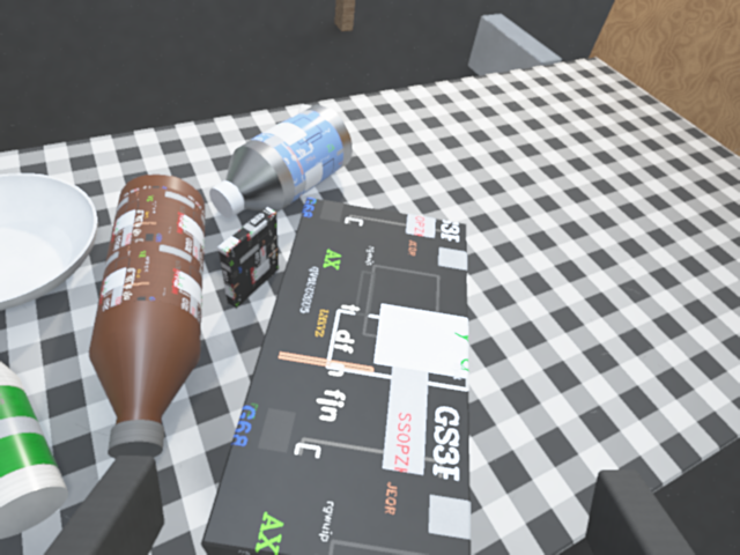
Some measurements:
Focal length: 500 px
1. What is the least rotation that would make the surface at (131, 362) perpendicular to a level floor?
approximately 63°
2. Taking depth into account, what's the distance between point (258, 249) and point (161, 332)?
approximately 4 inches
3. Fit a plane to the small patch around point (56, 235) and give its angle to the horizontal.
approximately 1°
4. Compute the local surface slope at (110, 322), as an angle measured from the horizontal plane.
approximately 28°
